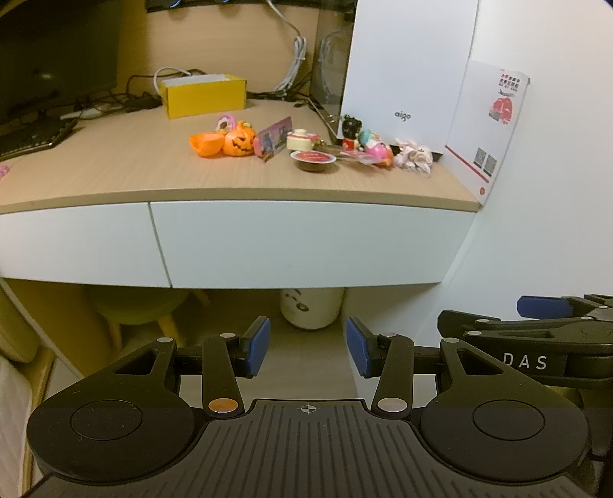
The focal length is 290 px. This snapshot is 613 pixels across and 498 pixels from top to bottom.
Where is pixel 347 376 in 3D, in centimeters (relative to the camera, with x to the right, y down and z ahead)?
(13.8, 44.1, 97.6)

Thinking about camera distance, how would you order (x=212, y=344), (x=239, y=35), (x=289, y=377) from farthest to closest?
(x=289, y=377) → (x=239, y=35) → (x=212, y=344)

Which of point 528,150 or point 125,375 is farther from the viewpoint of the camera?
point 528,150

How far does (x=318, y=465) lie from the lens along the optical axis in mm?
43

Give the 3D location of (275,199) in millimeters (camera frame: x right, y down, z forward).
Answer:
(-48, -80, 402)

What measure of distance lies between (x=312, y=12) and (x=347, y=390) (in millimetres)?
1293

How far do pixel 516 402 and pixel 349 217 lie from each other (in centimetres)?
40.0

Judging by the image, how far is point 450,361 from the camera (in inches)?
3.05

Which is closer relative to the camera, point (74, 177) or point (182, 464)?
point (182, 464)

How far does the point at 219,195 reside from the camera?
1.249 ft

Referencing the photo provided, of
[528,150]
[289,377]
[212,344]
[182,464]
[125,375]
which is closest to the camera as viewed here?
[182,464]

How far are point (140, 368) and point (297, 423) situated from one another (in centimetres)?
5.7

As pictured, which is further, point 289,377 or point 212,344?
point 289,377

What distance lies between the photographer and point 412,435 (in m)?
0.049

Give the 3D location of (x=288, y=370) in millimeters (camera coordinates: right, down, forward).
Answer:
(-75, 415, 974)

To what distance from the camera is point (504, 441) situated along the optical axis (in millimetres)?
40

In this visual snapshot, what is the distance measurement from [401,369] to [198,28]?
3.319 feet

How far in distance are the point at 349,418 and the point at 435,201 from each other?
0.449 meters

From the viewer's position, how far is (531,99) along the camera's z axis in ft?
1.037

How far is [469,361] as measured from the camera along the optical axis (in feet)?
0.267

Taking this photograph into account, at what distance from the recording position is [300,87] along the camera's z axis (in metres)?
0.841

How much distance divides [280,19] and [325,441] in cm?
101.1

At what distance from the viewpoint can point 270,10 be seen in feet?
2.126
